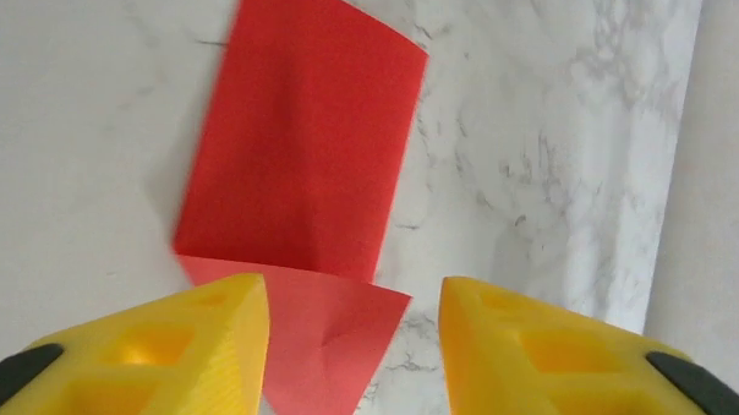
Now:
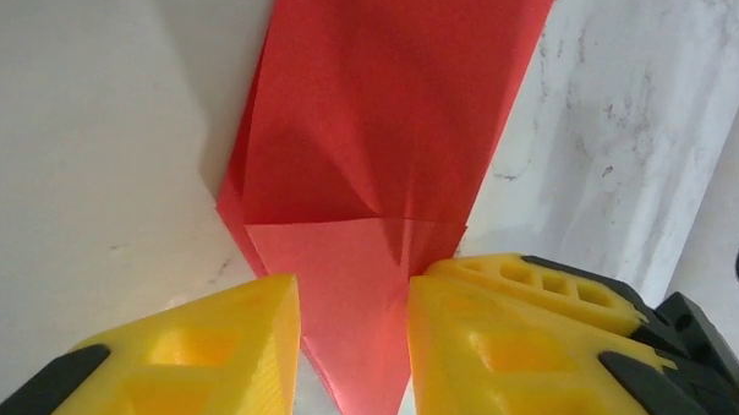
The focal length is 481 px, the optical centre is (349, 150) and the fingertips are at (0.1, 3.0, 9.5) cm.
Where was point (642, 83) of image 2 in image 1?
[539, 146]
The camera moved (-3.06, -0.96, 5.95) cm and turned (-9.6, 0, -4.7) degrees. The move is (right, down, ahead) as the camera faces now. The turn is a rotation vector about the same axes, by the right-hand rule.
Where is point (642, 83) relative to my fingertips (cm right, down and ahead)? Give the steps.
In image 1: (539, 146)
Lens distortion: small
Without the rotation = (539, 146) rotated by (9.6, 0, 4.7) degrees = (544, 81)
Shift in x = 544 - 642 = -98 px
Pixels from centre = 544 - 349 = 195 px
Depth = (focal length * move right - pixels from centre * move ahead) / shift = (481 * (-3.06) - 195 * 5.95) / (-98) = (-1471.86 - 1160.25) / (-98) = -2632.11 / (-98) = 26.9 cm
Right of the camera ≈ 16.7 cm
Down from the camera ≈ -3.8 cm
Offset = (right, down, depth) - fingertips = (16.7, -3.8, 26.9) - (0.1, 3.0, 9.5) = (16.6, -6.8, 17.4) cm
Between the fingers? no
